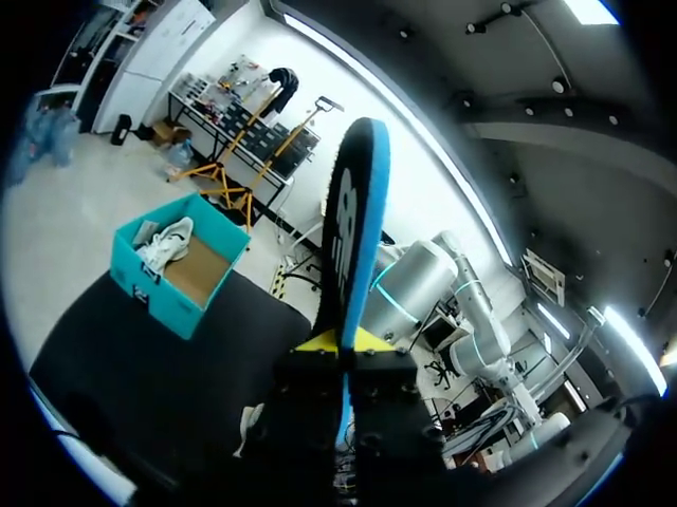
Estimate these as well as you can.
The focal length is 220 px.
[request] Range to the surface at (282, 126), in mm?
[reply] approximately 2599 millimetres
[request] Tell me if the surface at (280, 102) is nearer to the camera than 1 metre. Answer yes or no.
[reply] no
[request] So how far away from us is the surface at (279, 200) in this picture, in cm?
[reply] approximately 327.3 centimetres
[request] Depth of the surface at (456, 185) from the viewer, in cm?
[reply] approximately 352.1 centimetres
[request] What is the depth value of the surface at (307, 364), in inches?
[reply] approximately 2.9 inches
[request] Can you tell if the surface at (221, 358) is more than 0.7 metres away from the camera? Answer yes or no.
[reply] no
